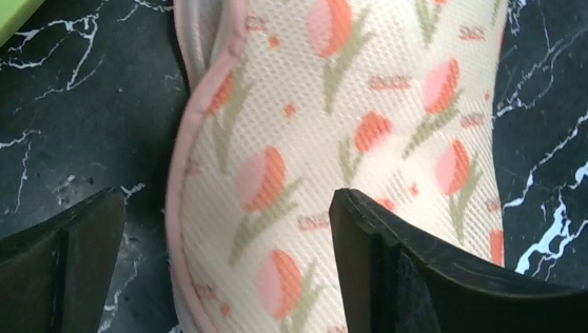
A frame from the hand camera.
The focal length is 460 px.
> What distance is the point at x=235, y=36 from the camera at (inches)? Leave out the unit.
7.8
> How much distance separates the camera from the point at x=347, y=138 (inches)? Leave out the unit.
8.6
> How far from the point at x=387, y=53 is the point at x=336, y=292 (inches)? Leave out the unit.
4.4
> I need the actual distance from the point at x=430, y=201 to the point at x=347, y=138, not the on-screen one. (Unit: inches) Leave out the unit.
2.4
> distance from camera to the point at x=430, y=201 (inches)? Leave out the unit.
9.6
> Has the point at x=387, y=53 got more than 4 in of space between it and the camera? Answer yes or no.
yes
